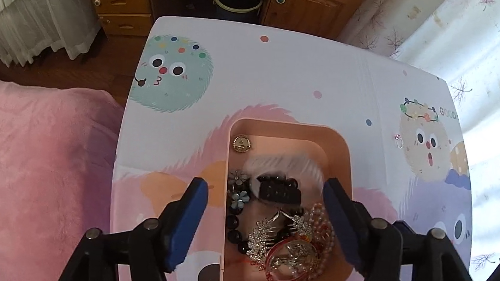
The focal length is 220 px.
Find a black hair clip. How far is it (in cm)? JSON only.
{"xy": [277, 192], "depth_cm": 21.0}
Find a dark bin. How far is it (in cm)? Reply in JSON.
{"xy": [237, 2], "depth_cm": 97.1}
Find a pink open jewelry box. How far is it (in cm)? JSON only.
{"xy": [338, 153], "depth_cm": 23.5}
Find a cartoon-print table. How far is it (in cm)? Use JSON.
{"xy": [307, 75], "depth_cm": 30.5}
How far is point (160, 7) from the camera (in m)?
0.837
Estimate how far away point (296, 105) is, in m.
0.282
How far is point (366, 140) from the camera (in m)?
0.288
